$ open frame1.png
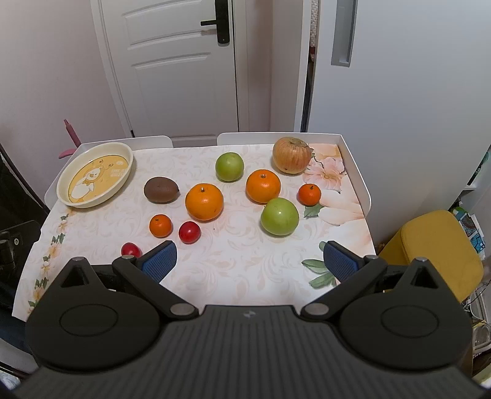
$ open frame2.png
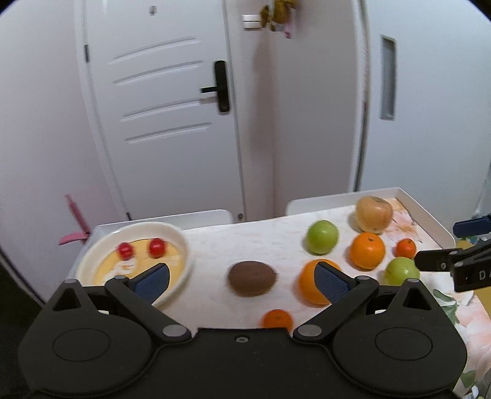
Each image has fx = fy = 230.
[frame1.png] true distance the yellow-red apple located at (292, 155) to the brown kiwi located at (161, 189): 23.3 centimeters.
